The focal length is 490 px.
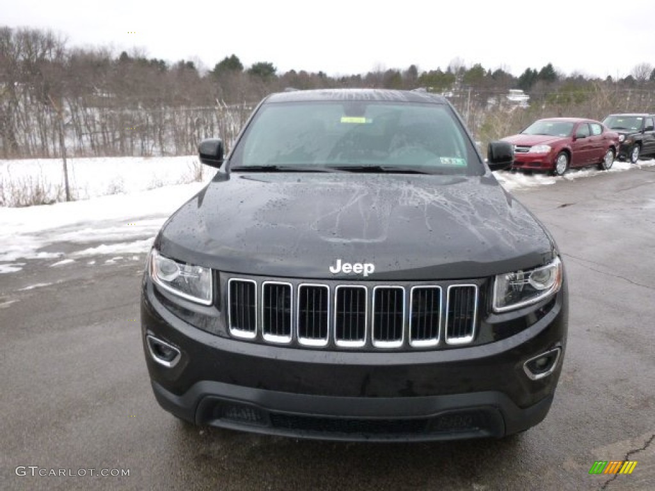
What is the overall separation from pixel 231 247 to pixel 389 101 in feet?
7.57

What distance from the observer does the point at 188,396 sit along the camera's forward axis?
80.0 inches

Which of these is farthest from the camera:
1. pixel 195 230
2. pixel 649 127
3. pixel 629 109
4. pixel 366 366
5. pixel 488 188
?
pixel 629 109

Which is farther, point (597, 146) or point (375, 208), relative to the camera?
point (597, 146)

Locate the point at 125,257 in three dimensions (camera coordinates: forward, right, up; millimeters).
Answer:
(5773, -2384, -147)

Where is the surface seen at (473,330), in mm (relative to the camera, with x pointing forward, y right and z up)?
(1946, 582, -340)

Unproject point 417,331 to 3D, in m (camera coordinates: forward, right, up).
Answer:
(1.93, 0.35, -0.34)

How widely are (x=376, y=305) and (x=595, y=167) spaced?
57.0 feet

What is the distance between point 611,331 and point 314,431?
3.15 metres

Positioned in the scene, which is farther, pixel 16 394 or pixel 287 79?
pixel 287 79

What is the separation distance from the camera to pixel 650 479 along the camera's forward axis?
235 cm

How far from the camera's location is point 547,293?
6.95 feet

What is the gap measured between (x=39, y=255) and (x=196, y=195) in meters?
4.01

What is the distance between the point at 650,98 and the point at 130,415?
114 feet

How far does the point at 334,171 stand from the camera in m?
3.06

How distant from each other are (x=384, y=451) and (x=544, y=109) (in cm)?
2690

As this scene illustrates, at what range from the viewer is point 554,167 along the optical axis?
13.7 m

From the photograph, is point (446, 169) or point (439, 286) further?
point (446, 169)

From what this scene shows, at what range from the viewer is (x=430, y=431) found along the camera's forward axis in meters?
1.96

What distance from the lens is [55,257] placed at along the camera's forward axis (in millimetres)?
5742

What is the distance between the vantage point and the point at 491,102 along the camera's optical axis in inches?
981

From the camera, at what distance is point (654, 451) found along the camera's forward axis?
254 centimetres

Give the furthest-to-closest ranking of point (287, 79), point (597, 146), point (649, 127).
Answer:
point (287, 79) → point (649, 127) → point (597, 146)
